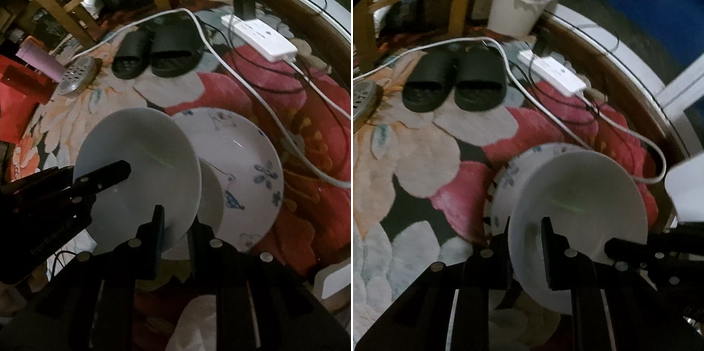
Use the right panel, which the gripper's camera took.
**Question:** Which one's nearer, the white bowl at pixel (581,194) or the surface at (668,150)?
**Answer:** the white bowl at pixel (581,194)

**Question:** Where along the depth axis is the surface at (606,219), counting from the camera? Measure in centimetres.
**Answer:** roughly 13 centimetres

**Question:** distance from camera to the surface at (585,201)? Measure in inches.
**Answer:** roughly 5 inches

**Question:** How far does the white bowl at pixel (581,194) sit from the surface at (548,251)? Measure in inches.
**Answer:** roughly 3 inches

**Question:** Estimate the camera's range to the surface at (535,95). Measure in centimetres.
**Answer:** roughly 33 centimetres

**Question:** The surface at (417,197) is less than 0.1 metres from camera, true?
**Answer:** no

